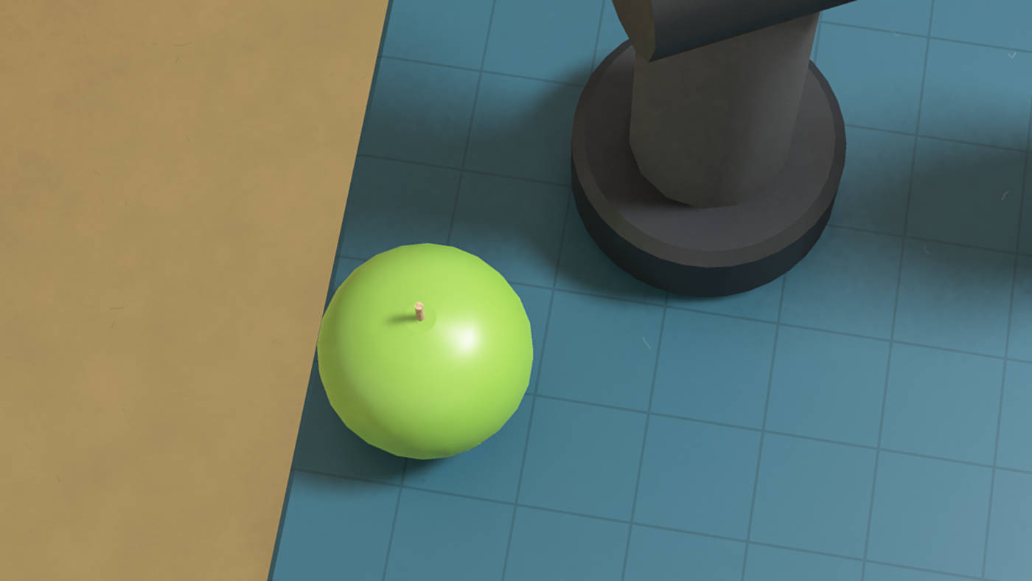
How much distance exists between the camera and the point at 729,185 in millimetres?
766

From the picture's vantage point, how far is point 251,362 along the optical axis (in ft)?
5.188

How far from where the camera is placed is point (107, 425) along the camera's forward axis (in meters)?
1.567

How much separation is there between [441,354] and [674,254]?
89mm

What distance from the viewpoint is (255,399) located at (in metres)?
1.572

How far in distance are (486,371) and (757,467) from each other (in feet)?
0.335

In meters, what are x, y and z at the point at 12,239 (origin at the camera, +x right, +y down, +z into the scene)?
(-0.331, -0.033, 1.613)

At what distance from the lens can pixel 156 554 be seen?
5.043 feet

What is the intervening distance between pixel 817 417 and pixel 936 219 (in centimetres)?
8.1

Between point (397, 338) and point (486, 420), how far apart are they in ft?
0.127

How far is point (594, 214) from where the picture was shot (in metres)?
0.791

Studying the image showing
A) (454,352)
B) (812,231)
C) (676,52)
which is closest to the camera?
(676,52)

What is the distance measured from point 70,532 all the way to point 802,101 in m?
0.863

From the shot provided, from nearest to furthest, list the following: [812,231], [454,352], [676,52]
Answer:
[676,52]
[454,352]
[812,231]

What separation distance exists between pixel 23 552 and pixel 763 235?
0.873 m

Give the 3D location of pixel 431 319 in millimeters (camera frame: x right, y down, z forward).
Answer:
(-25, 9, 740)

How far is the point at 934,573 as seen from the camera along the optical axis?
0.774 metres

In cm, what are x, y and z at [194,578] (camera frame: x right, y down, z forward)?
(-20.1, 18.0, 153.1)

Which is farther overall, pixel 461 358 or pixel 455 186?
pixel 455 186

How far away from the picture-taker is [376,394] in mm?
742

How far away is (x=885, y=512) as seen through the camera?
0.781 m

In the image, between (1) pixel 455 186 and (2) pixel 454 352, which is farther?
(1) pixel 455 186

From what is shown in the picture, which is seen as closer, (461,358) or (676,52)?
(676,52)
